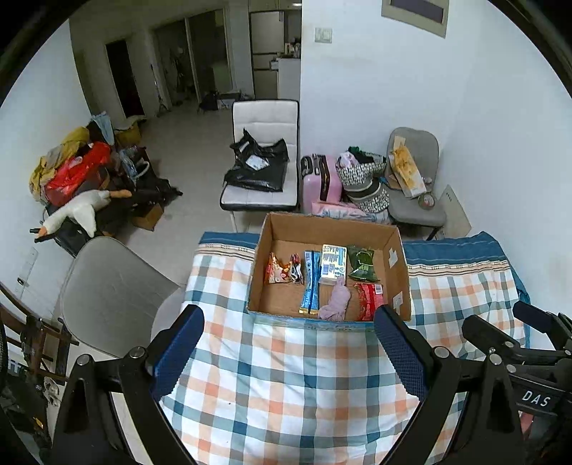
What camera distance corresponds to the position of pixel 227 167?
1970mm

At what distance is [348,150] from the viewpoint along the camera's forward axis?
1221mm

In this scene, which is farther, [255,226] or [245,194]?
[255,226]

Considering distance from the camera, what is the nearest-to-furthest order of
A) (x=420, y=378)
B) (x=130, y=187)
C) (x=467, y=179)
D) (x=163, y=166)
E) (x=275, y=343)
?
(x=420, y=378) < (x=275, y=343) < (x=467, y=179) < (x=130, y=187) < (x=163, y=166)

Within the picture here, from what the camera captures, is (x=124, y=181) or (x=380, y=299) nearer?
(x=380, y=299)

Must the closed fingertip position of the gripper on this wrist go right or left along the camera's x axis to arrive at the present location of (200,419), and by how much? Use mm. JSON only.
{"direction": "left", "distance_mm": 176}

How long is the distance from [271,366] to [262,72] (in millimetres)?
3740

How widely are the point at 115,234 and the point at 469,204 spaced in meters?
2.528

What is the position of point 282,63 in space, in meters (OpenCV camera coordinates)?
(-0.043, -1.794, 1.679)

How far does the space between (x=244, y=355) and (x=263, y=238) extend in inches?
10.29

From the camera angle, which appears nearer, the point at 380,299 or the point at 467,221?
the point at 380,299

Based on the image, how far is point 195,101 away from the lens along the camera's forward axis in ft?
11.098

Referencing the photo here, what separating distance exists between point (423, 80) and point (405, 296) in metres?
1.153

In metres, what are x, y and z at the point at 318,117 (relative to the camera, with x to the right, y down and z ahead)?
(0.178, -0.699, 1.083)

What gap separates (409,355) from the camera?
71 mm

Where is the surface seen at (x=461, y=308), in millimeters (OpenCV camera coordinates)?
(483, 184, 444)

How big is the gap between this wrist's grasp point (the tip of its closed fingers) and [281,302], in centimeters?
37.1

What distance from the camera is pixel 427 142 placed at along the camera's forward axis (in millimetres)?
1021

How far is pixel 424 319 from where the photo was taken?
447mm

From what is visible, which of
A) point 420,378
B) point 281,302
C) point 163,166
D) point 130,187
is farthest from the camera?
point 163,166

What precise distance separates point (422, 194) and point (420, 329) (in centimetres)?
92.2

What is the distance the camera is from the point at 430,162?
3.577 feet

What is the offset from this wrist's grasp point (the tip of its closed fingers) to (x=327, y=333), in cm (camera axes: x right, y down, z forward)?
(8.9, 16.4, 31.3)

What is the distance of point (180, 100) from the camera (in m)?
3.385

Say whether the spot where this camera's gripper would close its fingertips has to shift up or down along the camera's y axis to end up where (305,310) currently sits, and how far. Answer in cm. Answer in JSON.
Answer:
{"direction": "down", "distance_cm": 11.5}

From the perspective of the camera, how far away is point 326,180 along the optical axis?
1.124 m

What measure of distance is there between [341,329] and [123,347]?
69.7cm
